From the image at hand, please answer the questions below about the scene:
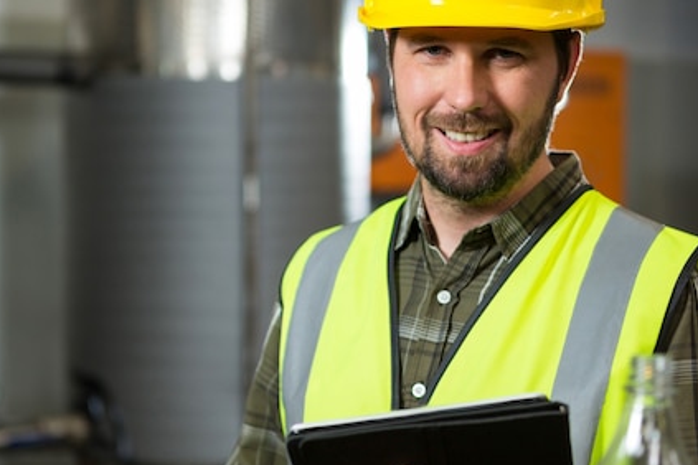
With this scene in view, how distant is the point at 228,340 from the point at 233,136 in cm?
68

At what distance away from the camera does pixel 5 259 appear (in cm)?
507

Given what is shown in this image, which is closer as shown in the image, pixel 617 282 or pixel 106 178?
pixel 617 282

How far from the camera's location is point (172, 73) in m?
4.21

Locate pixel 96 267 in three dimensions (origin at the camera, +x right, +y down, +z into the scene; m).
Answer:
(-0.88, 0.12, 4.39)

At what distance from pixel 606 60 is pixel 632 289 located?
5666 millimetres

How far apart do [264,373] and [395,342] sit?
229mm

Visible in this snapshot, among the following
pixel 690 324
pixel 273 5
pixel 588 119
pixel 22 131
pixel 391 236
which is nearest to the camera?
pixel 690 324

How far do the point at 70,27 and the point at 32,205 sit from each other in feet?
2.91

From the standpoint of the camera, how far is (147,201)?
425 centimetres

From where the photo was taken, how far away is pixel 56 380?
518 centimetres

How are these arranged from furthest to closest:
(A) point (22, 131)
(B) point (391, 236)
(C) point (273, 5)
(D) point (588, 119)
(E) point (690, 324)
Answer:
(D) point (588, 119) > (A) point (22, 131) > (C) point (273, 5) > (B) point (391, 236) > (E) point (690, 324)

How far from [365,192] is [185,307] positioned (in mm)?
777

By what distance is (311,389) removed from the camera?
1.52 metres

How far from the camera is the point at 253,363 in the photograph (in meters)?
4.30

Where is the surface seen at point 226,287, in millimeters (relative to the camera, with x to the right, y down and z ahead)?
(-408, 185, 4220)

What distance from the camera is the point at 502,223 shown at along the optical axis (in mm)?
1460

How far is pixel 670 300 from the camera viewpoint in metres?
1.31

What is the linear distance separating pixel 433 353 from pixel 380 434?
0.36 metres

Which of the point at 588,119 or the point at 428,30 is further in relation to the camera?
the point at 588,119

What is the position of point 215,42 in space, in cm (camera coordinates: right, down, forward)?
(-44, -63, 419)

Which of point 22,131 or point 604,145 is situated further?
point 604,145

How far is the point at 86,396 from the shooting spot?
14.7 ft
